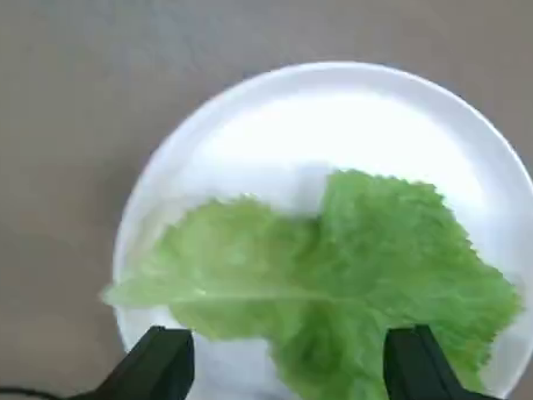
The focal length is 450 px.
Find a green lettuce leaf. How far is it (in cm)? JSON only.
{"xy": [318, 286], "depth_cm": 19.0}
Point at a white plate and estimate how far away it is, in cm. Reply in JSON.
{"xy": [268, 140], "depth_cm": 19.2}
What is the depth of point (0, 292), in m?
0.198
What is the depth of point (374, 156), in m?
0.197
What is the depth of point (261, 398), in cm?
21.0
